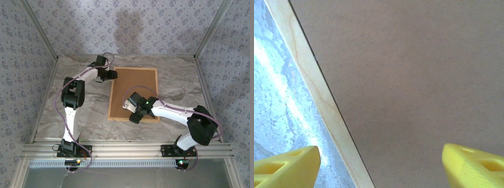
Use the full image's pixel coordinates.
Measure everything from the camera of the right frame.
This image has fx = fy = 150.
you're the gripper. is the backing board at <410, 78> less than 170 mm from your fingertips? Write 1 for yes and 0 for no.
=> 1
